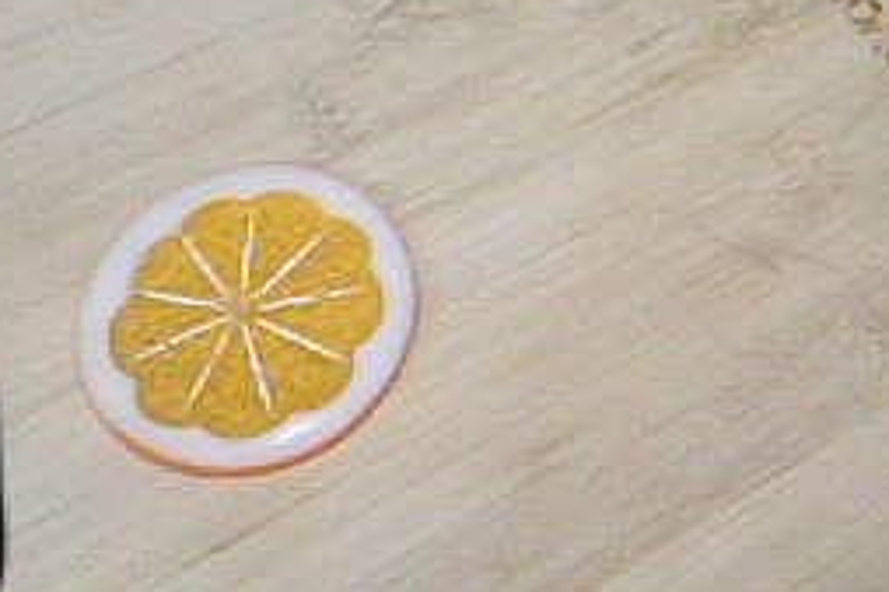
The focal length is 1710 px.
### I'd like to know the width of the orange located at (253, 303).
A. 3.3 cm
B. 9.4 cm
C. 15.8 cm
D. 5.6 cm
D

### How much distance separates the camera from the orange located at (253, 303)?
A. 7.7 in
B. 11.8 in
B

